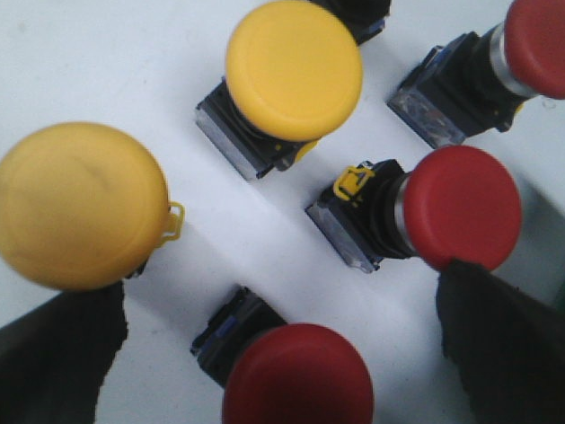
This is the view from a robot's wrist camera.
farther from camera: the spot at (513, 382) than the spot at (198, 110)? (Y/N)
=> N
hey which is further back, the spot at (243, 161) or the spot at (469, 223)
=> The spot at (243, 161).
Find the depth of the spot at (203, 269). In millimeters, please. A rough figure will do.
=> Roughly 178 mm from the viewpoint.
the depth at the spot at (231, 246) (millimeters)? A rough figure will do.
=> Roughly 182 mm.
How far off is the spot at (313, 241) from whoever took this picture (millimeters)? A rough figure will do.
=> 191 mm.
